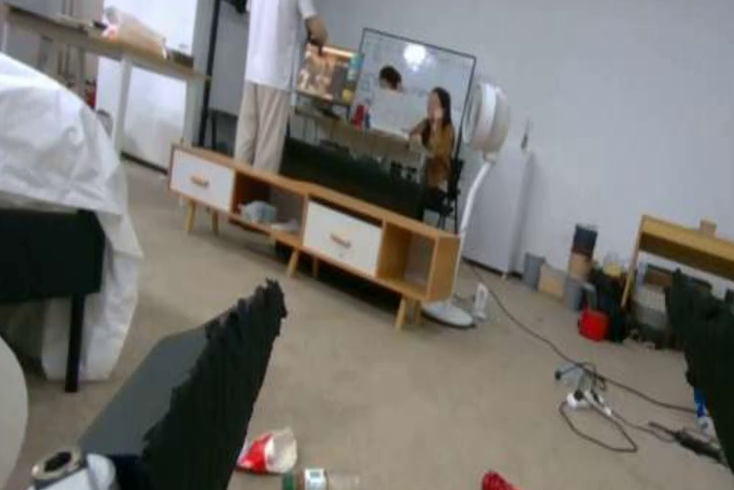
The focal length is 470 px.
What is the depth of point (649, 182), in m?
4.862
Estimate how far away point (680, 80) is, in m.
4.725
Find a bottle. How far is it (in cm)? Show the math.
Position in the image: (310, 486)
Edges: (283, 486), (359, 486)
Size in the image = 359 - 283 = 76 px
Real size: about 18.1 cm
Depth = focal length * real size / size in the image = 470 * 18.1 / 76 = 111.9 cm
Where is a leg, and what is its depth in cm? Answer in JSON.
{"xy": [77, 316], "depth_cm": 112.1}
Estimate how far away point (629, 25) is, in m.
4.829
